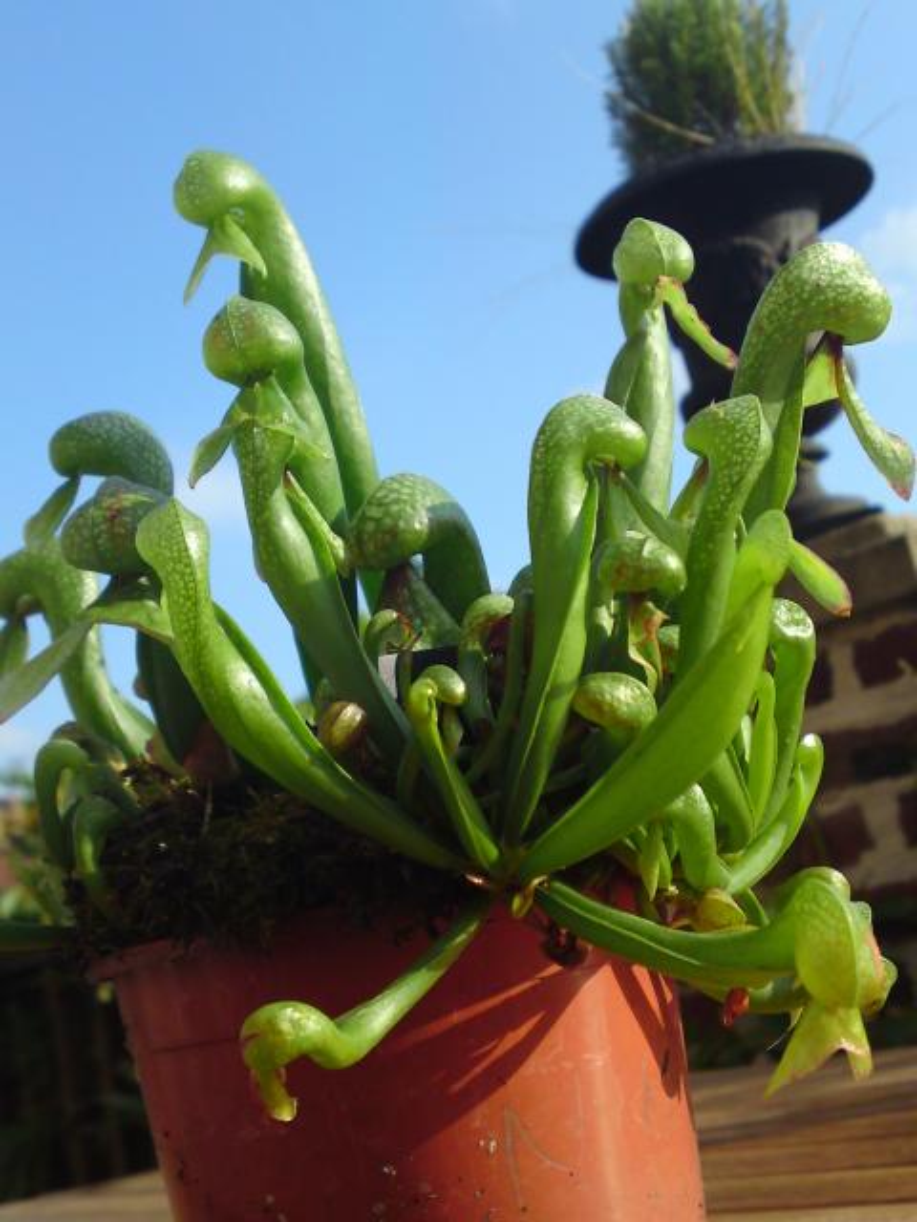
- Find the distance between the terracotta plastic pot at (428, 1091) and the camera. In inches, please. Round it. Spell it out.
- eighteen inches
